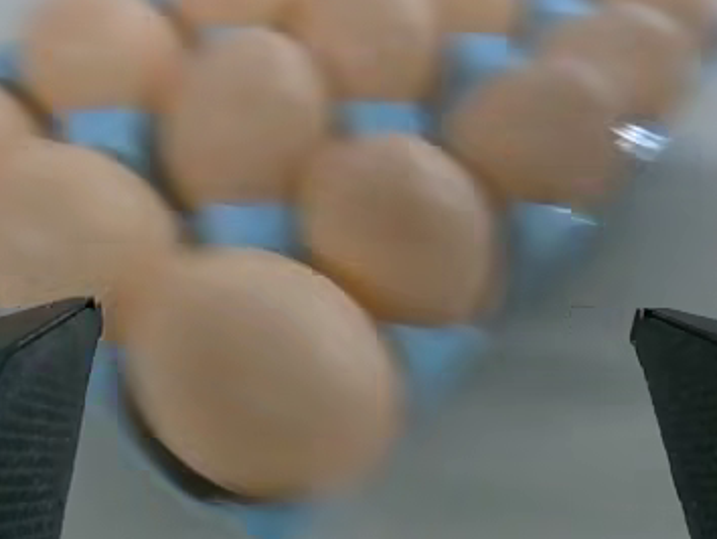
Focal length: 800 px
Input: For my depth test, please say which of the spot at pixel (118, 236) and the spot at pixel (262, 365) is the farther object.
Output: the spot at pixel (118, 236)
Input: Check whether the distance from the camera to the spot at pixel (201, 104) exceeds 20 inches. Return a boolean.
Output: false
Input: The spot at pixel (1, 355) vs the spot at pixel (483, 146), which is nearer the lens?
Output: the spot at pixel (1, 355)
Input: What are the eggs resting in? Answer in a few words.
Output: A light blue carton
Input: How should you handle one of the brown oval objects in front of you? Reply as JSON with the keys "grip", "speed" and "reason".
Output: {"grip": "gentle", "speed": "slow", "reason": "the shell can crack easily"}
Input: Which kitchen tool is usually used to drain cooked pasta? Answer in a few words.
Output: A colander
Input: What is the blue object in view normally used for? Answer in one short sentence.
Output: It is used to hold and protect eggs during storage or transport.
